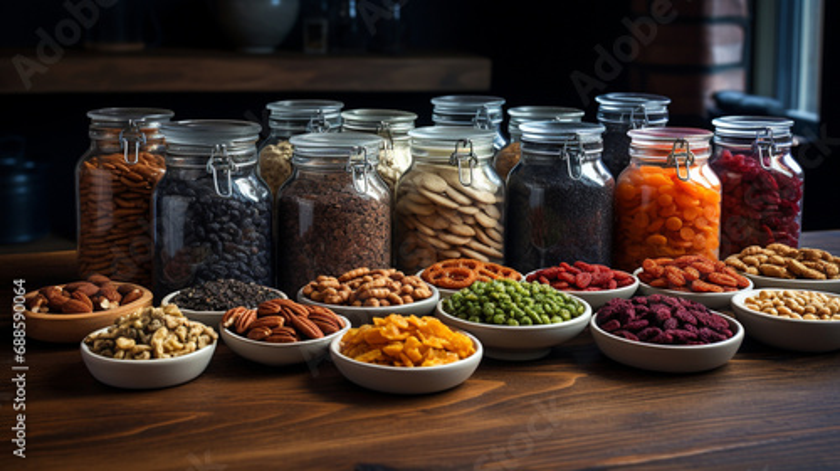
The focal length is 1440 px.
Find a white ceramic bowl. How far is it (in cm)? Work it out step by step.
Location: (519, 335)
Edge pixels: (441, 320), (580, 332)
Span in the image = √((580 - 441)² + (332 - 320)²) = 140 px
True span ≈ 13.1 cm
Depth = focal length · true span / span in the image = 1440 · 13.1 / 140 = 134.7 cm
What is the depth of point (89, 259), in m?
1.53
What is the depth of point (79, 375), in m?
1.32
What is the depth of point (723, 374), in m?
1.34
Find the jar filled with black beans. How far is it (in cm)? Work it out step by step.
Location: (212, 207)
Edge pixels: (210, 280), (214, 120)
Span in the image = √((214 - 210)² + (280 - 120)²) = 160 px
True span ≈ 16.1 cm
Depth = focal length · true span / span in the image = 1440 · 16.1 / 160 = 144.9 cm
